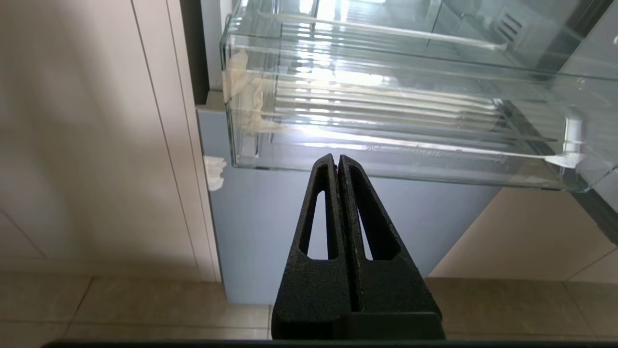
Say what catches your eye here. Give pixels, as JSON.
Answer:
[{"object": "fridge drawer", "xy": [396, 111]}]

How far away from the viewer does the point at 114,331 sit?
98.5 centimetres
